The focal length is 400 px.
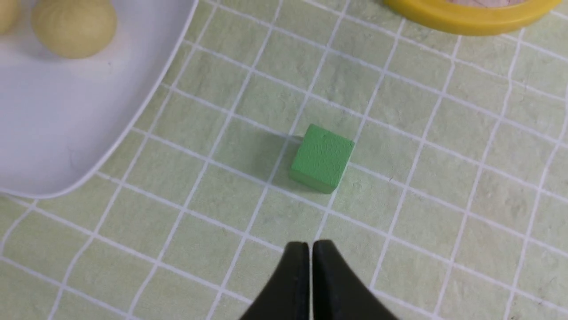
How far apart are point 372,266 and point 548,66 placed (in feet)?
0.742

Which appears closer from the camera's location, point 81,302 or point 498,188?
point 81,302

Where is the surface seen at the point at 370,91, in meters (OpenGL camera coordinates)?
(0.063, 0.061, -0.323)

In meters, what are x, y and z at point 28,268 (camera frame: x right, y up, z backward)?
(-0.182, -0.069, -0.278)

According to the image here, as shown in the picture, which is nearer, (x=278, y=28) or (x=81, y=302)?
(x=81, y=302)

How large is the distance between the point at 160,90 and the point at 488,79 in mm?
262

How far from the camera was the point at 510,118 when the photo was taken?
32.2cm

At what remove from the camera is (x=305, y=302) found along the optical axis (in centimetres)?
8.5

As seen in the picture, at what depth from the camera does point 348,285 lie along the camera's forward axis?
8.8 cm

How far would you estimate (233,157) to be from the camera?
305 millimetres

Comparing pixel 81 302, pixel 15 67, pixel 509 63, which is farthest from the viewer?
pixel 509 63

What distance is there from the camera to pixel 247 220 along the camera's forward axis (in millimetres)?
295

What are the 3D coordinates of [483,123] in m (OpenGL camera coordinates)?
(0.151, 0.035, -0.320)

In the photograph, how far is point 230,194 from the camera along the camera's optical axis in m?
0.298

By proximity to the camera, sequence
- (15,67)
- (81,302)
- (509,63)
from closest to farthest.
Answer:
(81,302) < (15,67) < (509,63)

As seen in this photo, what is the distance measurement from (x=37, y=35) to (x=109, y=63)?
1.93 inches

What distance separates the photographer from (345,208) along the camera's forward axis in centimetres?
30.1

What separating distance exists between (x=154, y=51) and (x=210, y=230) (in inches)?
5.68

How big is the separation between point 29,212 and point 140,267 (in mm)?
89

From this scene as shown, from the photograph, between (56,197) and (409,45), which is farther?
(409,45)

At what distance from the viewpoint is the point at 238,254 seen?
0.288 m

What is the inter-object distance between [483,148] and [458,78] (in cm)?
6.0

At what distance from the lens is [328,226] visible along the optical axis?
29.7cm
